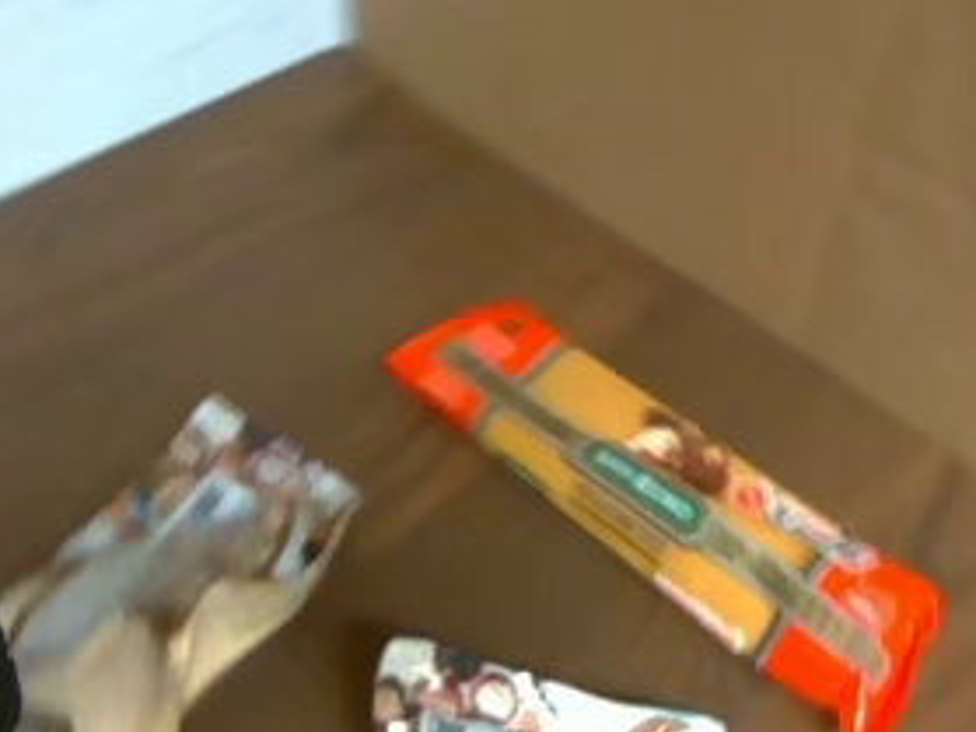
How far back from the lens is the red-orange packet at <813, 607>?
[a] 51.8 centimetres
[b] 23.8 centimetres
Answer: [a]
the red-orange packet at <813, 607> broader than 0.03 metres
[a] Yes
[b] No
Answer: [a]
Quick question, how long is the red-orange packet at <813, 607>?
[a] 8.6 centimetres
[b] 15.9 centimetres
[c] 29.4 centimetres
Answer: [c]
